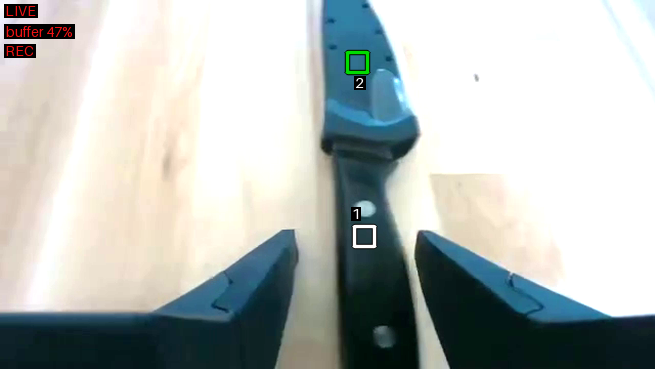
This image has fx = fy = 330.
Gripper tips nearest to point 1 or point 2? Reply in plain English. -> Between point 2 and point 1, the end-of-arm tool is nearest to point 1.
